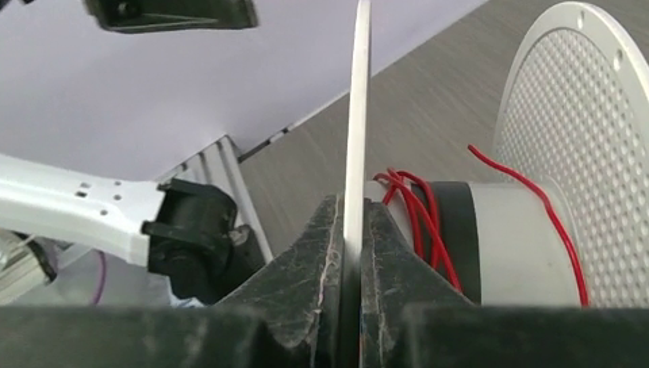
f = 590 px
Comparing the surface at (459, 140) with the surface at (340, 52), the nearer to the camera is the surface at (459, 140).
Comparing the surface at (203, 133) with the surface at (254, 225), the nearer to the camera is the surface at (254, 225).
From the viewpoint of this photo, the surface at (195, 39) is 30.7 in away.
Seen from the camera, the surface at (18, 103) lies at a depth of 29.8 in.
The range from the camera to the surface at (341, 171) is 27.3 in.
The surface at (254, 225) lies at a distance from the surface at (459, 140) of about 10.2 in.
